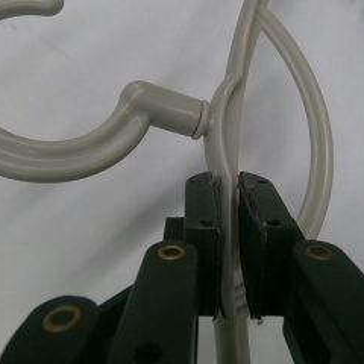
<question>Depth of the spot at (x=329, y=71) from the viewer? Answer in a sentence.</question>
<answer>The range from the camera to the spot at (x=329, y=71) is 170 mm.</answer>
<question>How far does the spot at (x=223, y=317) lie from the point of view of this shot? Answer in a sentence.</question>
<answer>Measured from the camera, the spot at (x=223, y=317) is 84 mm away.</answer>
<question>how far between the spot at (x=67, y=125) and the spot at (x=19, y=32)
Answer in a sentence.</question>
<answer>The distance from the spot at (x=67, y=125) to the spot at (x=19, y=32) is 68 mm.</answer>
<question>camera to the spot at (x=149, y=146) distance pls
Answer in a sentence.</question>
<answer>The range from the camera to the spot at (x=149, y=146) is 163 mm.</answer>
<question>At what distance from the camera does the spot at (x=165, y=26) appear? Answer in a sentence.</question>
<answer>The distance between the lens and the spot at (x=165, y=26) is 184 mm.</answer>
